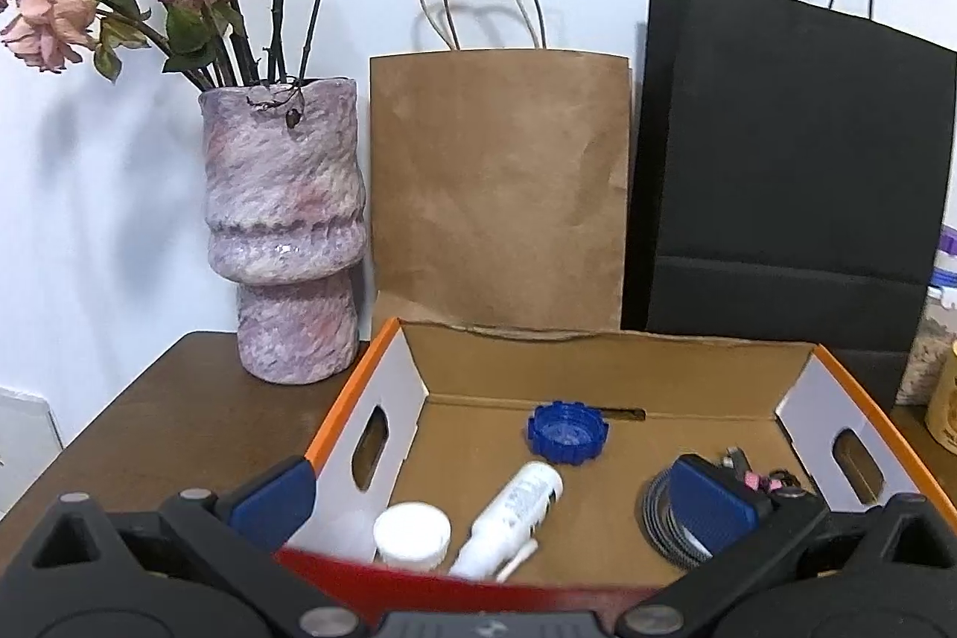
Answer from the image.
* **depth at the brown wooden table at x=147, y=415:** 38.3 centimetres.
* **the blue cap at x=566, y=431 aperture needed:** 5.4 centimetres.
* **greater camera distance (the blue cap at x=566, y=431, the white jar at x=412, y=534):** The blue cap.
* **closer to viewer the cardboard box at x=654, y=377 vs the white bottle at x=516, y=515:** The white bottle.
